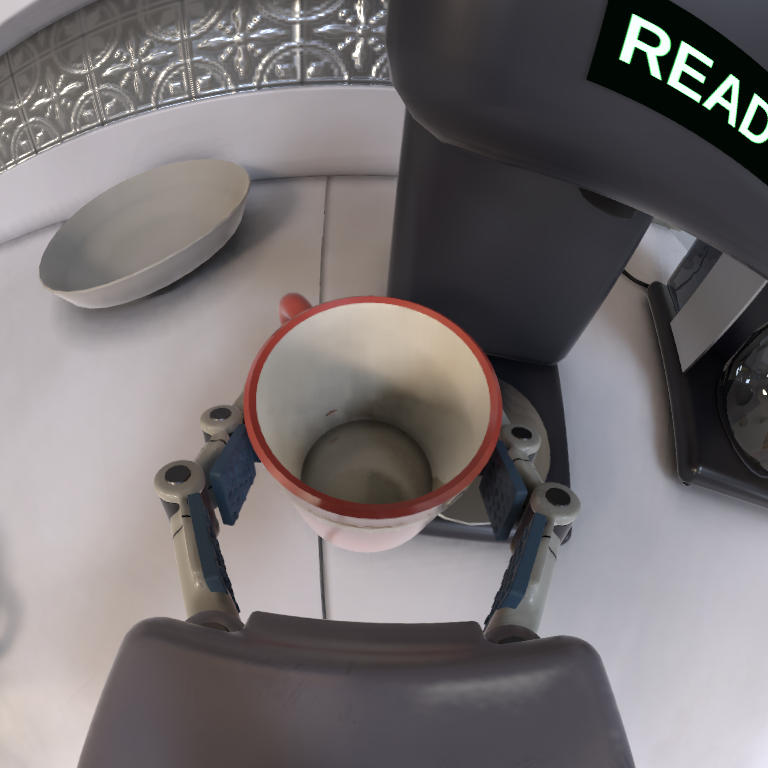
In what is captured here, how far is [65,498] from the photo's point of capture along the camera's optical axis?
0.197m

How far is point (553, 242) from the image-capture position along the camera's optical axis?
166 millimetres

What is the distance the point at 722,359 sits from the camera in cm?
28.5

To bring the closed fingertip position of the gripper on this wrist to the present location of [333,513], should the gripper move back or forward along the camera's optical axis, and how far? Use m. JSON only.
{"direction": "back", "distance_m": 0.051}

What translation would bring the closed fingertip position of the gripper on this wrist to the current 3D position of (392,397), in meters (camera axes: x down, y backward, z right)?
(-0.009, -0.039, 0.009)

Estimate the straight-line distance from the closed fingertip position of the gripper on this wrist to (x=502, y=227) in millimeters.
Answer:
118

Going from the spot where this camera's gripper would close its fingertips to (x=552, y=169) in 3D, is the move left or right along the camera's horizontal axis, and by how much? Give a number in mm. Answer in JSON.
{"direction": "right", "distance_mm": 35}

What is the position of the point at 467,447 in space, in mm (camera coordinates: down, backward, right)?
(23, -126, 30)

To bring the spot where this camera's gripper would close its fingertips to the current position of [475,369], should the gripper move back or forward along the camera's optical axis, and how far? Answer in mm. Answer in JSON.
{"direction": "back", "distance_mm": 19}

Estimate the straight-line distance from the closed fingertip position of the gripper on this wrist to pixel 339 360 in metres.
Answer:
0.032

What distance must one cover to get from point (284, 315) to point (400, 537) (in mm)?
105

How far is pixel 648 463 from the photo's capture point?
9.86 inches

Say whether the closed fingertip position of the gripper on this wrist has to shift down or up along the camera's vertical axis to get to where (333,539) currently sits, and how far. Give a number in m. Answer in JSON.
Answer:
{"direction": "down", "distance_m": 0.049}

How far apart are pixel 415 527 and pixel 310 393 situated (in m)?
0.073

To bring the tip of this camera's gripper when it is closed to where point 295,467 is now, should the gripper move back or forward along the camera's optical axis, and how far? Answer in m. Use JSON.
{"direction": "forward", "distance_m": 0.027}

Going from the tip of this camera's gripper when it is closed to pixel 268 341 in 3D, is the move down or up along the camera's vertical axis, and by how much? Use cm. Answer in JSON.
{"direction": "up", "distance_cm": 2.9}

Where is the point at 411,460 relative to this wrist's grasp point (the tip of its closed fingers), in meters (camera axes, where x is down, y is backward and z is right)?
(0.025, -0.049, 0.019)

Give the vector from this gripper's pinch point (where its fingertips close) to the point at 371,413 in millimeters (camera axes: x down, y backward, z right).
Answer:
(0, -55, -2)

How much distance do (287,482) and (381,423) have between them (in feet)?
0.366

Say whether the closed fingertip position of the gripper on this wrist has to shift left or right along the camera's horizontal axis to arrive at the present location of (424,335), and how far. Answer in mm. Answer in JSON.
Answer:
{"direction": "right", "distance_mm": 20}
